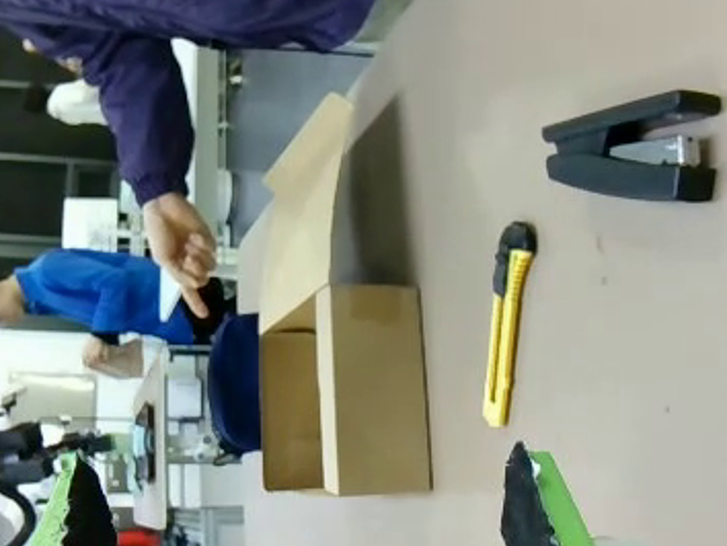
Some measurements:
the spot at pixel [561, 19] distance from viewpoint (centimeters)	48
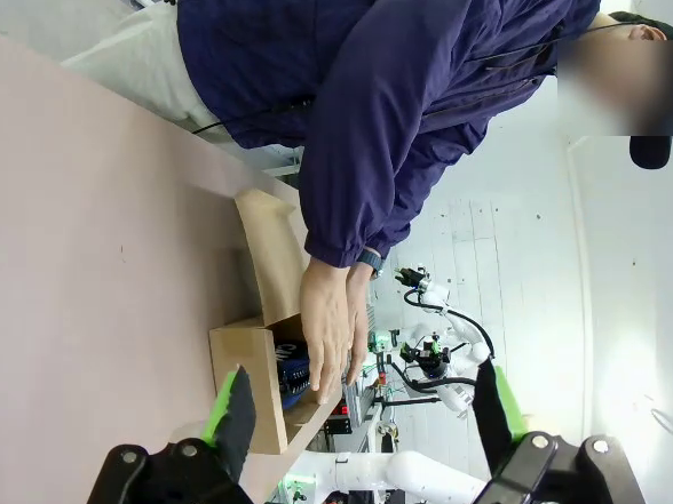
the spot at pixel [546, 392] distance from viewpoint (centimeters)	327
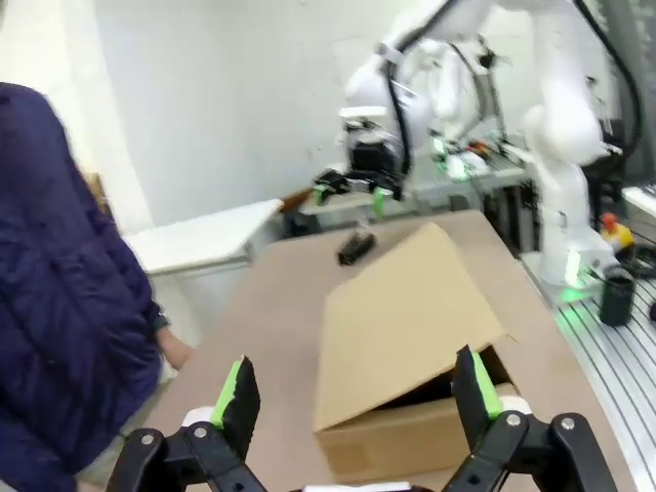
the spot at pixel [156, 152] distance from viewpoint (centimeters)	195
